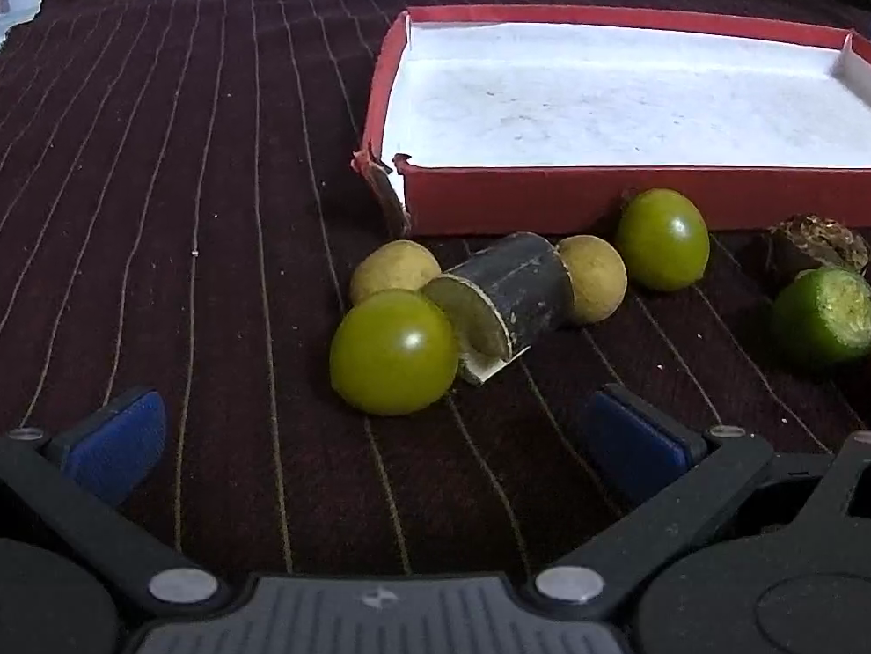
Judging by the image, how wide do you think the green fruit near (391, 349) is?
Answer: roughly 3.3 cm
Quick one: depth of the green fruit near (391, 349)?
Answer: roughly 16.2 cm
